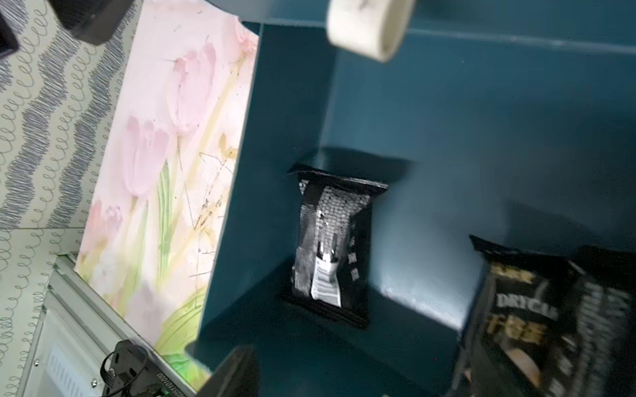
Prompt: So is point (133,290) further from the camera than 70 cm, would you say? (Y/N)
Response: N.

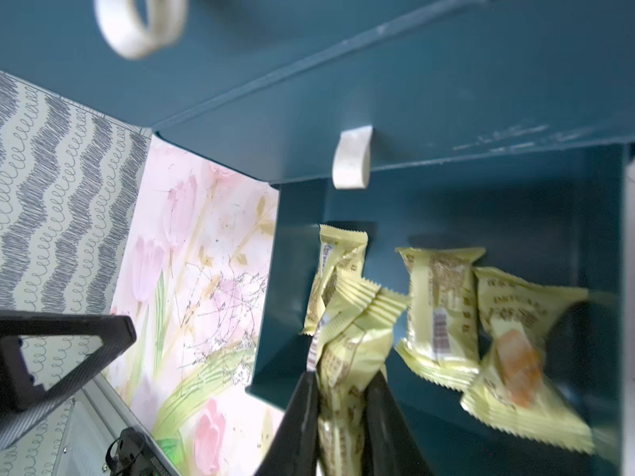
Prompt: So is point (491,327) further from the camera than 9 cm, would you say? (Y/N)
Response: Y.

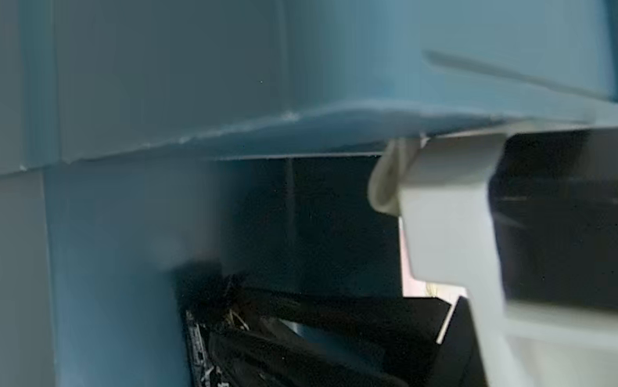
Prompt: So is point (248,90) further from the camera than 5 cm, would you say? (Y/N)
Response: Y.

